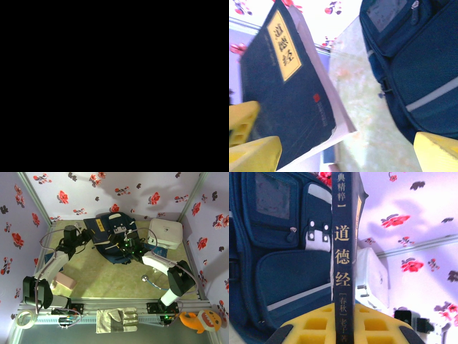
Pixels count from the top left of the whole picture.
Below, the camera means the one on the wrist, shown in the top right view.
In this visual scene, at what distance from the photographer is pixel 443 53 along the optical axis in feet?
0.604

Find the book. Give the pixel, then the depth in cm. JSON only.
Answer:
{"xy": [282, 96], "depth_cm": 14.8}

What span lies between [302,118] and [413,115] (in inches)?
6.53

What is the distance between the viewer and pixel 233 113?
6.13 inches

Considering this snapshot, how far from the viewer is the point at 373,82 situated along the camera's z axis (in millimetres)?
383

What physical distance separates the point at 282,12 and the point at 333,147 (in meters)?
0.448

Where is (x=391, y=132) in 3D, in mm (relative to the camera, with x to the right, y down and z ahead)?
(103, 101, 305)

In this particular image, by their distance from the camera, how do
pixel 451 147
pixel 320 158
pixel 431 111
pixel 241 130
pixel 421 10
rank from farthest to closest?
pixel 320 158, pixel 421 10, pixel 431 111, pixel 241 130, pixel 451 147

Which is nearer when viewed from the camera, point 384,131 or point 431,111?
point 431,111

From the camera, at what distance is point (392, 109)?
261mm

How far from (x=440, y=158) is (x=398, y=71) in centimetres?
18.8

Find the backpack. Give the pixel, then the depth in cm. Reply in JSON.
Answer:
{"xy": [422, 72], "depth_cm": 20.6}

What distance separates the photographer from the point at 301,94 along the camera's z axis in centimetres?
13.4

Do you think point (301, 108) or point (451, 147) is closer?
point (451, 147)

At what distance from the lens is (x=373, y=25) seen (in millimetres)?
321

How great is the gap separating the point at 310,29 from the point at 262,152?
2.056 ft

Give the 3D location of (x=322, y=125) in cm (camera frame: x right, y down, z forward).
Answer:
(-1.8, 3.1, 11.2)

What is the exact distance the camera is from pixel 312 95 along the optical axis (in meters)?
0.125

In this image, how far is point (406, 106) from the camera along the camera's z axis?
22.2 cm
